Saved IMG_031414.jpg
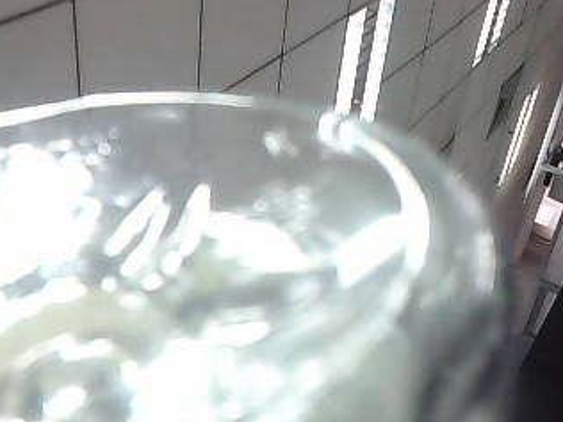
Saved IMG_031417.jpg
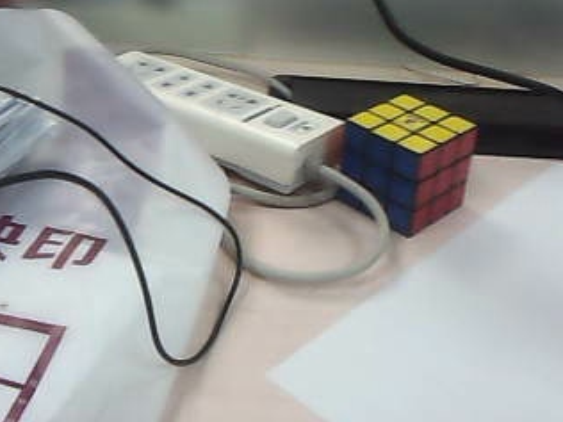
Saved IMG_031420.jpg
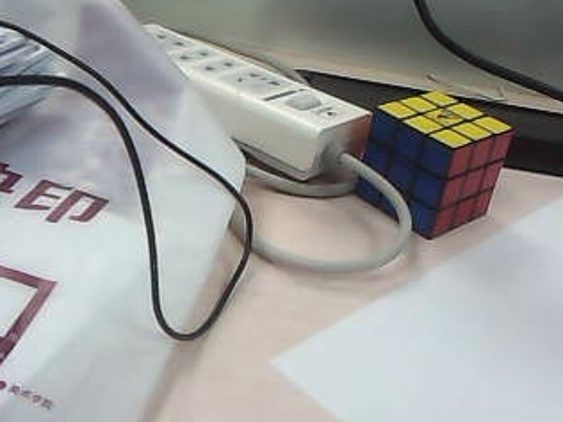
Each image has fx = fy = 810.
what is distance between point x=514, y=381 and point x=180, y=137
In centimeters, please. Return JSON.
{"answer_cm": 20}
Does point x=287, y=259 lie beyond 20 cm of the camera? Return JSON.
{"answer": true}
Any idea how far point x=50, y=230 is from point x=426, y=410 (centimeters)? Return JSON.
{"answer_cm": 18}
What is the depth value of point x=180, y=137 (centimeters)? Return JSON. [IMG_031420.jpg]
{"answer_cm": 41}
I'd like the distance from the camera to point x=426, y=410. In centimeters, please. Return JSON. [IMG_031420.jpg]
{"answer_cm": 34}
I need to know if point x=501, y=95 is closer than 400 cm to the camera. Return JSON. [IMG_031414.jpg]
{"answer": false}
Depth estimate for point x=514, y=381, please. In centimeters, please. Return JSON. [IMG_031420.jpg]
{"answer_cm": 36}
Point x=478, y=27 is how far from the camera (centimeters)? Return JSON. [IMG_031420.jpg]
{"answer_cm": 66}
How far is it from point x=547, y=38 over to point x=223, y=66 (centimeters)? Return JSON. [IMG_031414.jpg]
{"answer_cm": 364}
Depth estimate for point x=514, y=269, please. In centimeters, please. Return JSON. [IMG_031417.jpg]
{"answer_cm": 46}
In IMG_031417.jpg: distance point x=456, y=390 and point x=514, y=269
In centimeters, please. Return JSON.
{"answer_cm": 11}
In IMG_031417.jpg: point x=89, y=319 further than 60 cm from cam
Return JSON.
{"answer": false}
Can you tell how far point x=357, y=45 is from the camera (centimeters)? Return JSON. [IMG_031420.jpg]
{"answer_cm": 67}
